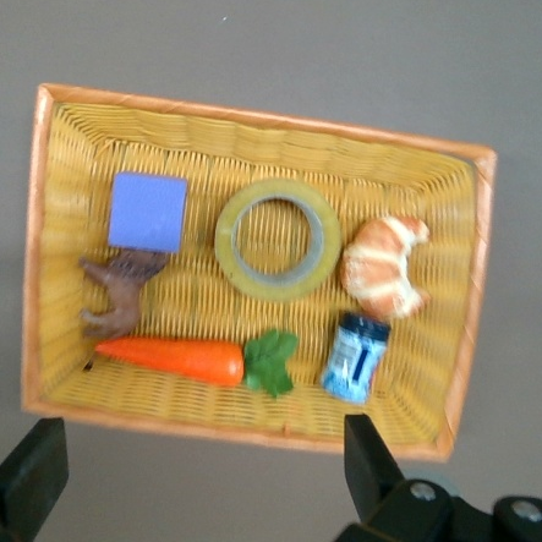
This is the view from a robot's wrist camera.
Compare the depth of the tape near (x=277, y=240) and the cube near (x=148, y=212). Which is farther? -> tape
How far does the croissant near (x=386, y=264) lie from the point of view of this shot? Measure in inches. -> 16.9
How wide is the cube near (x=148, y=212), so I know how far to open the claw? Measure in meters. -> 0.060
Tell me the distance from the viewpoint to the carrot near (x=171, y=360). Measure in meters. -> 0.444
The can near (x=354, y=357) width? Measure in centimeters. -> 4.3
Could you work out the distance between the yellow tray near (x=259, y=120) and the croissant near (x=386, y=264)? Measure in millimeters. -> 172
